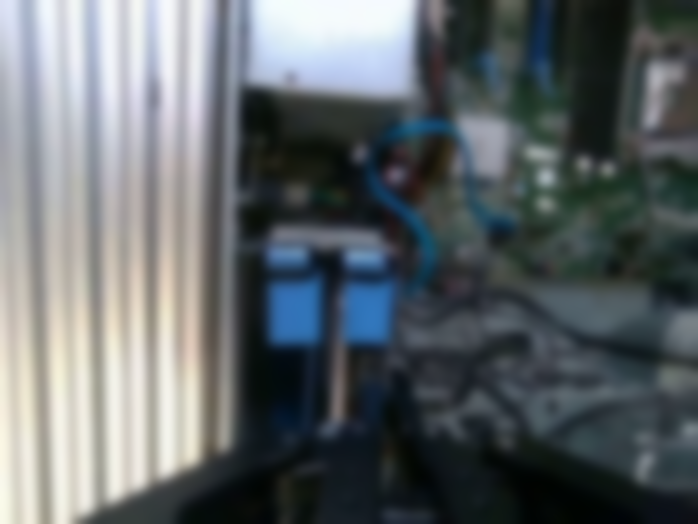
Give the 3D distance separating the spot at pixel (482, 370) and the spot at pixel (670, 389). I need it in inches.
4.5 inches

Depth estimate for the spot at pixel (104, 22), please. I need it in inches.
11.2 inches

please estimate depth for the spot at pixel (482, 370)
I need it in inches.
11.6 inches

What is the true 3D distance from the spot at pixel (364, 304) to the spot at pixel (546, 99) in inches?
9.5 inches

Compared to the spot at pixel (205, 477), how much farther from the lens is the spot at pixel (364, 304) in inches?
3.8 inches

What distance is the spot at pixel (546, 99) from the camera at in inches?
12.5 inches

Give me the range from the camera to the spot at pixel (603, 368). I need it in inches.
12.1 inches

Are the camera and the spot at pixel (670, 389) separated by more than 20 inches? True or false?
false

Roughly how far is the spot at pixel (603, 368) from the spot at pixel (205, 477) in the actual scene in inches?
12.2 inches

